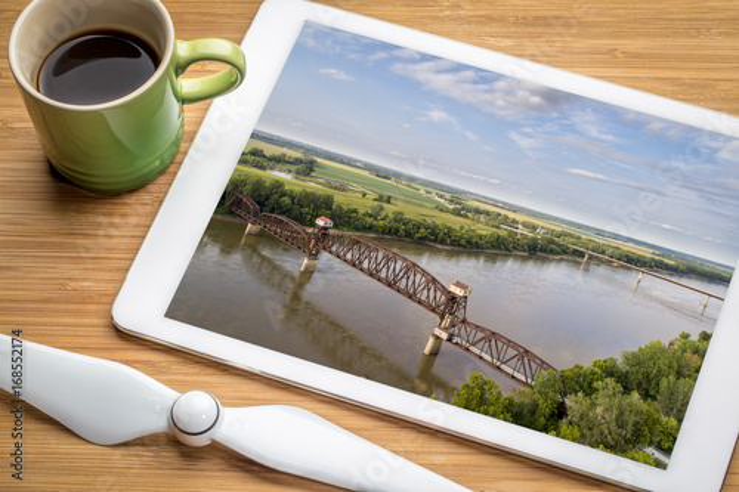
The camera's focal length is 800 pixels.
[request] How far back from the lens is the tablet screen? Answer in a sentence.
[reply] The depth of the tablet screen is 0.307 metres.
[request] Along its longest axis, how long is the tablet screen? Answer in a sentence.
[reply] Measured end to end, the tablet screen is approximately 0.194 metres.
